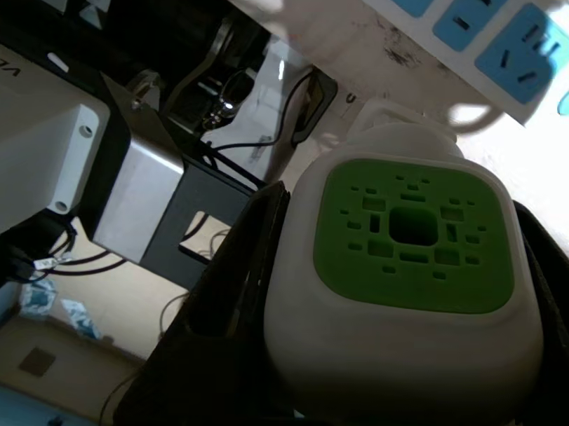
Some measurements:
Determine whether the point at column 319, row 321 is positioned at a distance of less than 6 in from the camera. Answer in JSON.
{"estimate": true}

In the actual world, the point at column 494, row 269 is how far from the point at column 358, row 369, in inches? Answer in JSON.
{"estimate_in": 1.2}

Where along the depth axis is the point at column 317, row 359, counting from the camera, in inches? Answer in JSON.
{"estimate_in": 2.9}

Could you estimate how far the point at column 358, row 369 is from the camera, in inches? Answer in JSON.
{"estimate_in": 2.9}

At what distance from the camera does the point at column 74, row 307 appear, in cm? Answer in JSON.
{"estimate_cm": 186.7}

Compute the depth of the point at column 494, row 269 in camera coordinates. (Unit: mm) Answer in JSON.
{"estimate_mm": 79}

